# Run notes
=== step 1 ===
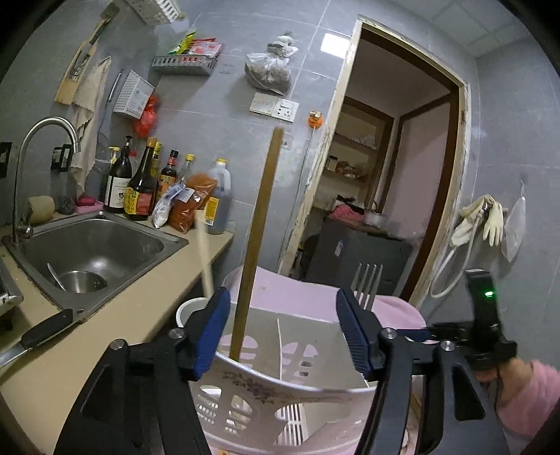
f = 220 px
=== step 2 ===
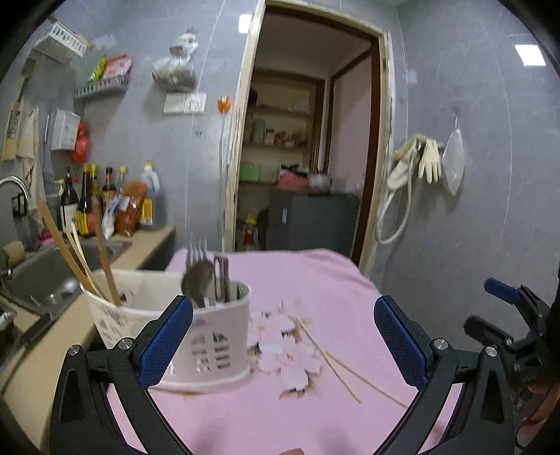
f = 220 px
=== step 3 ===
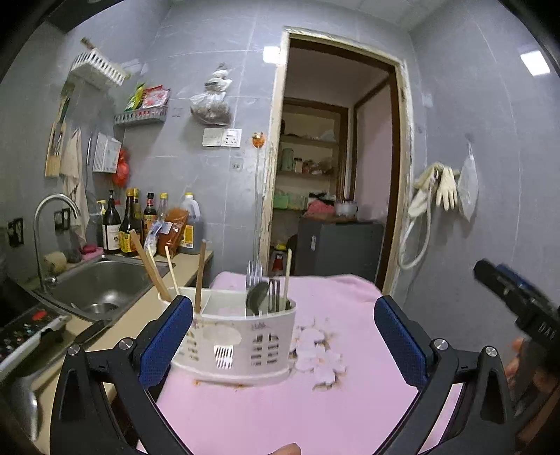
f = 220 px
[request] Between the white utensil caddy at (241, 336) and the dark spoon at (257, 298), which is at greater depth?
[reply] dark spoon
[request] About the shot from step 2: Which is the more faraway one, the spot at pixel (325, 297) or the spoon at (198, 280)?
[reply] spot at pixel (325, 297)
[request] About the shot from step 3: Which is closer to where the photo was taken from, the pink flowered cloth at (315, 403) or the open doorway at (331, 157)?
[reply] pink flowered cloth
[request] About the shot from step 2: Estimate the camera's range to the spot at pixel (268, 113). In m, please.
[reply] 1.952
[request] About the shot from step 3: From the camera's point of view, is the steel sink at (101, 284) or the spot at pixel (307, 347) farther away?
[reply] steel sink at (101, 284)
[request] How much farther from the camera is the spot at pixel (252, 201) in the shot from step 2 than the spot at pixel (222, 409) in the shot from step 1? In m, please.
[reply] 2.071
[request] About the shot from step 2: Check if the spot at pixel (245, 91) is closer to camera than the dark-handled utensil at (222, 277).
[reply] no
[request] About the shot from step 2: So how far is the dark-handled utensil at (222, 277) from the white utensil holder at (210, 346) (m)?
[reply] 0.073
